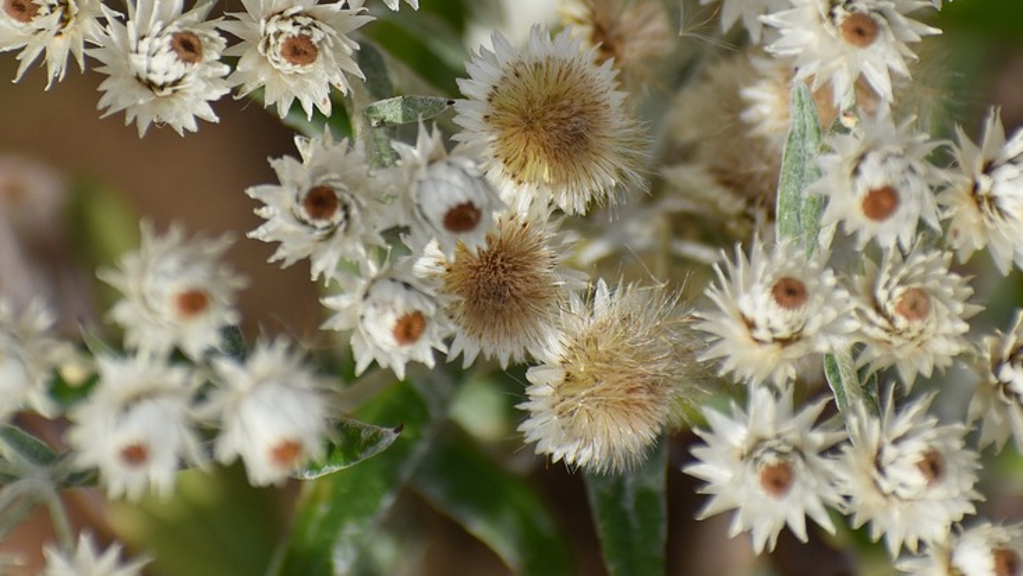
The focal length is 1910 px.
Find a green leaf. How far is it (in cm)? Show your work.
Position in the image: (800, 175)
Endpoints: (802, 82), (806, 251)
Span in the image = √((806 - 802)² + (251 - 82)²) = 169 px
Actual span ≈ 1.0 cm
Depth = focal length · actual span / span in the image = 1910 · 1.0 / 169 = 11.3 cm
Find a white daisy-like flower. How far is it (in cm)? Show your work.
Position in the image: (548, 122)
Endpoints: (470, 59), (634, 186)
Span in the image = √((634 - 470)² + (186 - 59)²) = 207 px
Actual span ≈ 1.3 cm
Depth = focal length · actual span / span in the image = 1910 · 1.3 / 207 = 12.0 cm
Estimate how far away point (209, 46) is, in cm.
11.5
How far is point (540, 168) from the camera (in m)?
0.12
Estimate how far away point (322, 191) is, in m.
0.11
